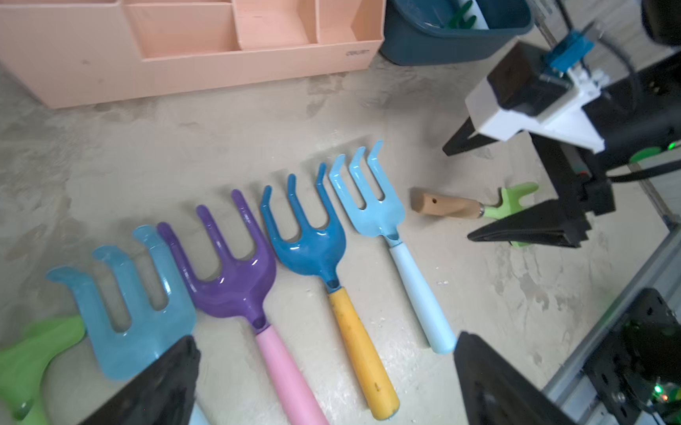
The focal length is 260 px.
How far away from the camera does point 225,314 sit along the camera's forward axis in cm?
21.1

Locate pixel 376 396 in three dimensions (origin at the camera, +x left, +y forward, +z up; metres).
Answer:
(-0.028, 0.221, -0.138)

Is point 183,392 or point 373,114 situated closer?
point 183,392

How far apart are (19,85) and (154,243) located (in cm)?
17.0

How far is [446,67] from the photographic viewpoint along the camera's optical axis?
1.285 feet

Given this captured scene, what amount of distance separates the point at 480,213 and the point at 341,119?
19.6cm

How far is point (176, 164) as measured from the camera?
0.231m

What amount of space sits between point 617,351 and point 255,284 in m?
0.445

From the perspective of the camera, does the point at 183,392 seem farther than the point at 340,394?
No

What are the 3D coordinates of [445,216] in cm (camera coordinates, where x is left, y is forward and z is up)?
(-12.2, 31.5, -0.4)

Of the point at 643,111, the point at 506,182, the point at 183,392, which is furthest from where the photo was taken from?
the point at 506,182

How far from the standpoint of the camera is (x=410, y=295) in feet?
0.871

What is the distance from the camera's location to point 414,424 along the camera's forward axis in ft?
0.808

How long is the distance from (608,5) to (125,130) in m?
0.807

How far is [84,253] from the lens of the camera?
0.637ft

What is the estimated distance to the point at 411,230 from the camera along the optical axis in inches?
11.69

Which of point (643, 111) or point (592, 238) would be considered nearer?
point (643, 111)

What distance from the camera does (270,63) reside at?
25.7cm

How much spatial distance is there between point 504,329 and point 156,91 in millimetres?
424

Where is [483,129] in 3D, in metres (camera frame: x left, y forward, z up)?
(-0.103, 0.192, 0.057)

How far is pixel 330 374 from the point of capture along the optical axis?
0.232 metres

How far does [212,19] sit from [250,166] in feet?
0.400

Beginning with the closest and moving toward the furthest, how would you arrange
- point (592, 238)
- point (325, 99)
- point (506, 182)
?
point (325, 99), point (506, 182), point (592, 238)
